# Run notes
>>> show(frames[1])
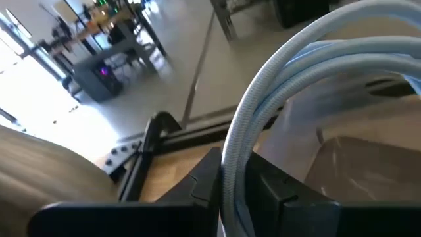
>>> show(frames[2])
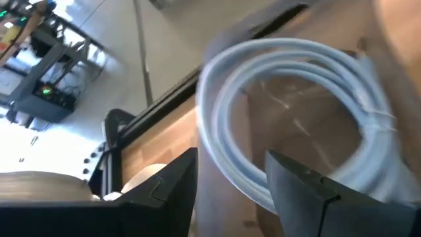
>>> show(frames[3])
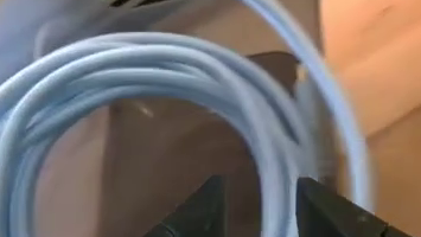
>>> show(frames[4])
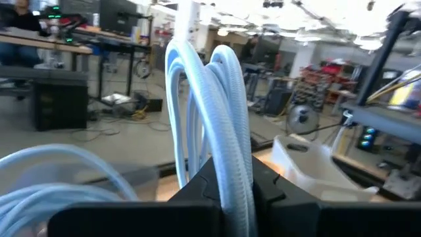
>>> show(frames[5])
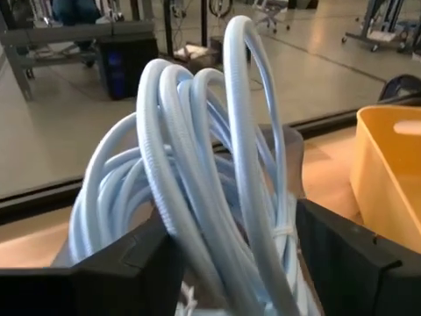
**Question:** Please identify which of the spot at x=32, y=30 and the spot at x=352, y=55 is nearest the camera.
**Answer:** spot at x=32, y=30

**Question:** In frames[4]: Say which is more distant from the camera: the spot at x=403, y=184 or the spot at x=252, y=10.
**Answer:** spot at x=252, y=10

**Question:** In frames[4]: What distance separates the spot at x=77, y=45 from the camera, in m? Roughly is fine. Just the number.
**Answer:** 2.6

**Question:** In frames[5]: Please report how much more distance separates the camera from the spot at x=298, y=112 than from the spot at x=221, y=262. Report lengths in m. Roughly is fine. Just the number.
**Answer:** 2.3

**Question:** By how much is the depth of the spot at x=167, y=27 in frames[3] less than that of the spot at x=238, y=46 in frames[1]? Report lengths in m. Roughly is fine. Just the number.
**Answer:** 2.3

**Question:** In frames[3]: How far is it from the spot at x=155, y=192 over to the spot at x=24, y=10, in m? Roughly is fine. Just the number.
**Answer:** 0.1

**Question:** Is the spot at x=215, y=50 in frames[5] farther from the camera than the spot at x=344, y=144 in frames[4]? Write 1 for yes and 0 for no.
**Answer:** 1

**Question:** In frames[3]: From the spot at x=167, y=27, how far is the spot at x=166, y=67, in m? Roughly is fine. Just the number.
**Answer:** 0.1

